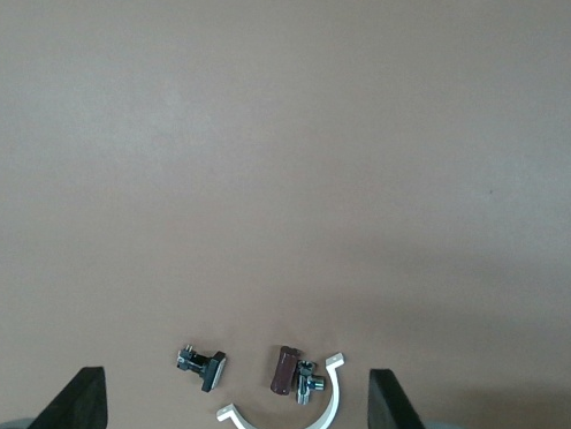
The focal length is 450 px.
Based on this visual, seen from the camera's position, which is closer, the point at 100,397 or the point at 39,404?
the point at 100,397

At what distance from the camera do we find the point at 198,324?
634 mm

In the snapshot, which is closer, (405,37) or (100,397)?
(100,397)

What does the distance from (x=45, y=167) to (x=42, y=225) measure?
0.082 m

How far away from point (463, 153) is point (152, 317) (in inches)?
19.33

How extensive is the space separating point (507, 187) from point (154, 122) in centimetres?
49.1

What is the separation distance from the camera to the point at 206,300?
631 mm

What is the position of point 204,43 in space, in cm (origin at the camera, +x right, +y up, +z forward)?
(-11.0, 23.1, 60.3)

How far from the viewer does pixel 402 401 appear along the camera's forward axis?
127mm

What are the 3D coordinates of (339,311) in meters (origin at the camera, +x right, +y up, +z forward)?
(0.075, -0.138, 0.633)

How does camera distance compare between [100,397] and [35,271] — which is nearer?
[100,397]

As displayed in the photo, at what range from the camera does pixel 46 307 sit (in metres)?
0.630

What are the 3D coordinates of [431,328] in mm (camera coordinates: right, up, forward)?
(205, -161, 636)

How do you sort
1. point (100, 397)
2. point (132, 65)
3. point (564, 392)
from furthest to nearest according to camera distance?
point (564, 392) > point (132, 65) > point (100, 397)

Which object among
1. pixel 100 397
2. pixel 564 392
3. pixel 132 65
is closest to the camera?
pixel 100 397

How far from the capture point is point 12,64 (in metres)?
0.602

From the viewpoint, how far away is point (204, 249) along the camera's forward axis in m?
0.626

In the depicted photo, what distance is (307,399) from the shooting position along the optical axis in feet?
2.061

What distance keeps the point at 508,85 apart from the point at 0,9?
0.698 metres

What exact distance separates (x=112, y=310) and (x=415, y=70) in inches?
21.21

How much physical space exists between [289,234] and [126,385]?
0.329 meters

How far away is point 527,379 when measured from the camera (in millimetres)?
643

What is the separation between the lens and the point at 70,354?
0.635m
